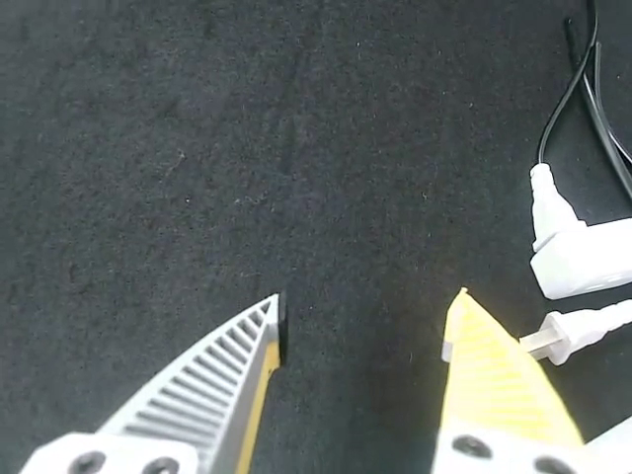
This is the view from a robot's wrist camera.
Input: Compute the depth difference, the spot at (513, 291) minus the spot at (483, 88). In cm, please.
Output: -3.3
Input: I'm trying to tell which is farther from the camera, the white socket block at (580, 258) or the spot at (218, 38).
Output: spot at (218, 38)
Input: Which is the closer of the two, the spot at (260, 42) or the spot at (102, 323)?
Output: spot at (102, 323)
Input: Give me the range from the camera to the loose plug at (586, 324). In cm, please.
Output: 17.8
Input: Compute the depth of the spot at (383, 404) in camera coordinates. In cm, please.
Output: 18.3
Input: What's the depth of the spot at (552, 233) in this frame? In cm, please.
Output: 18.8
